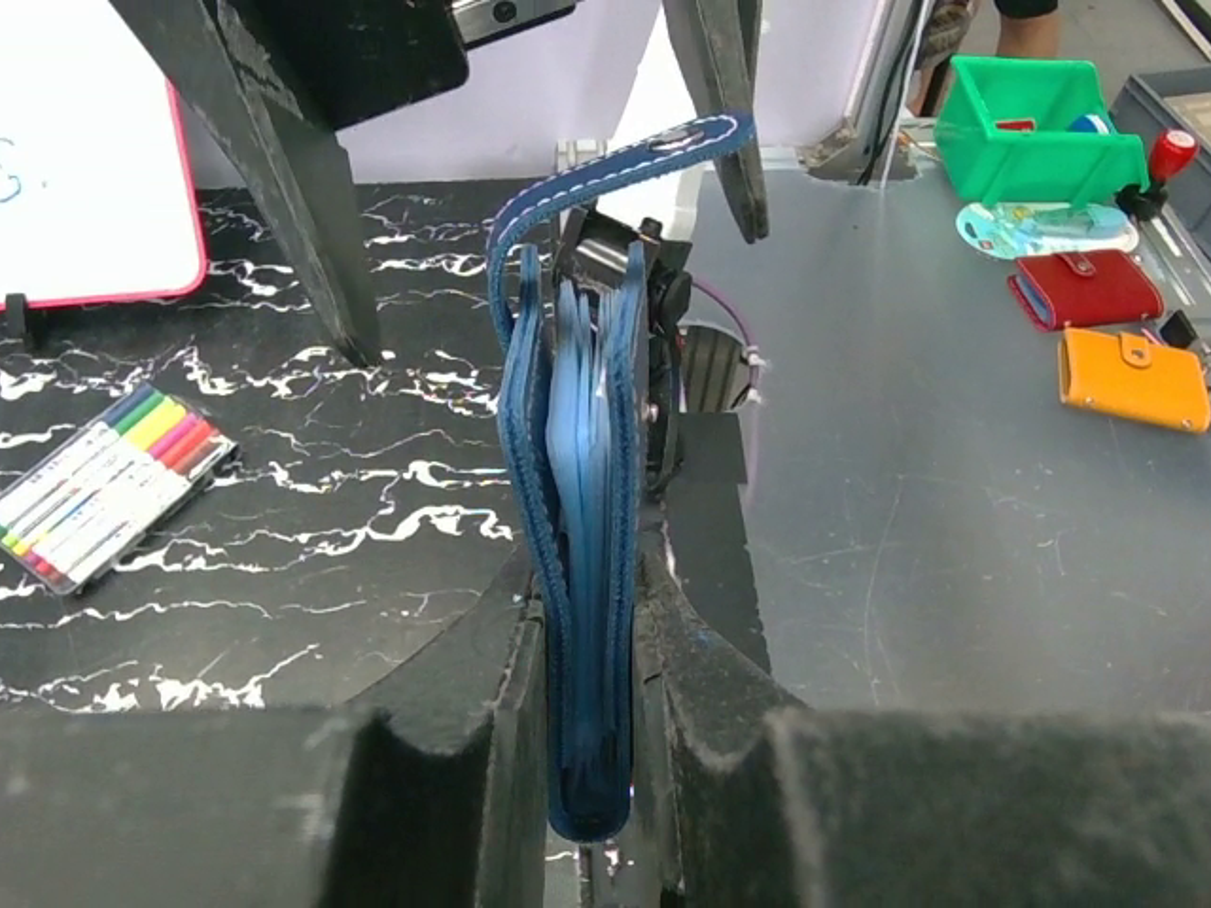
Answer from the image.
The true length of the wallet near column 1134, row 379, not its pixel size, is 11.7 cm.
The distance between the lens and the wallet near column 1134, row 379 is 64.2 cm.
